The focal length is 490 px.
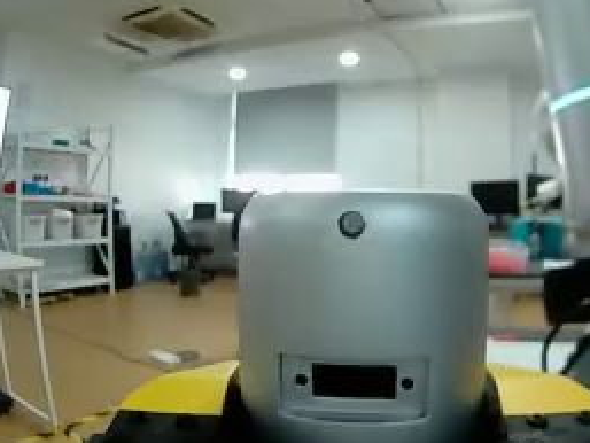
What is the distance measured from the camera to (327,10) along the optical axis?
3.89 metres

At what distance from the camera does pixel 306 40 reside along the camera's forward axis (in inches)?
171.50

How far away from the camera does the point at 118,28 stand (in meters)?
4.25

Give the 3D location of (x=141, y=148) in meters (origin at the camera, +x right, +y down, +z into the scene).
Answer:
(-1.818, -0.811, 5.471)

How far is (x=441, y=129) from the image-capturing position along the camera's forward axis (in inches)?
194.33

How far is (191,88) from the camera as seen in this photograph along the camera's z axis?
5868mm

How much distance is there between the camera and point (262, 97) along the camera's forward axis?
579.5 centimetres

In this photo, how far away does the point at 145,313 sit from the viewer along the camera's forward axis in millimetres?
4081

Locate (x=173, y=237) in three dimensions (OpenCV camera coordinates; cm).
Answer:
(-149.4, 21.9, 585.6)

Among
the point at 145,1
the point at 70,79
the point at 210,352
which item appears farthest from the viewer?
the point at 70,79

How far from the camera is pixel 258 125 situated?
5.82 m

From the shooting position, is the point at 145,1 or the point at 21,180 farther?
the point at 21,180

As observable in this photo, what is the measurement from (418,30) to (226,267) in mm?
3350

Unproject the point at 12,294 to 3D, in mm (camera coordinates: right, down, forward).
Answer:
(-2782, 788, 4171)

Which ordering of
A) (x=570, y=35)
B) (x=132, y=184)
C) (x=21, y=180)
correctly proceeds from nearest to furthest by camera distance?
(x=570, y=35)
(x=21, y=180)
(x=132, y=184)

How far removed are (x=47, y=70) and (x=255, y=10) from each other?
7.683ft

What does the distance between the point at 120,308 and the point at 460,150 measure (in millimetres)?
3721

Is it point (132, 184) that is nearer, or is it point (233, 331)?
point (233, 331)

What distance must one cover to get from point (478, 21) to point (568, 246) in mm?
2624

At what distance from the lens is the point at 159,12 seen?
3.89m

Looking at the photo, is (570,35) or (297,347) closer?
(297,347)

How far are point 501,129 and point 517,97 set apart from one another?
396mm

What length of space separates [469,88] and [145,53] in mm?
3559
